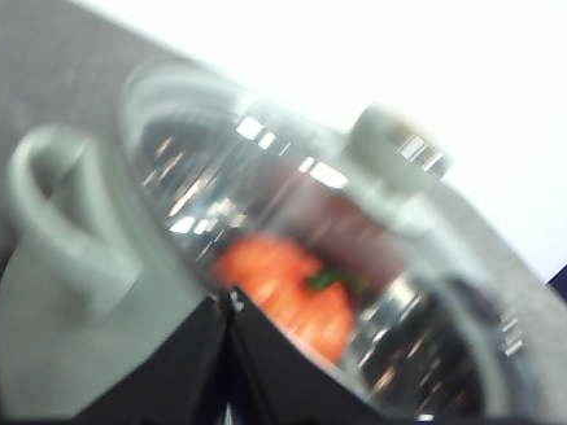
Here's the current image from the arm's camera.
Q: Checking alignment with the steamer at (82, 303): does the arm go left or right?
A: Left
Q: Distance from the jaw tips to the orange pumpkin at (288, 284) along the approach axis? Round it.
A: Approx. 14 cm
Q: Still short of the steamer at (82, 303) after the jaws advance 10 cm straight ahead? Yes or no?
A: No
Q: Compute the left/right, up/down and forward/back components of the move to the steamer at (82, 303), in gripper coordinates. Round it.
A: 5 cm left, 5 cm down, 8 cm forward
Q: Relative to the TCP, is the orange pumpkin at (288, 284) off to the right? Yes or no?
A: Yes
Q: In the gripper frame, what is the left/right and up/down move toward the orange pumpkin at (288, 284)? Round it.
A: 3 cm right, 7 cm down
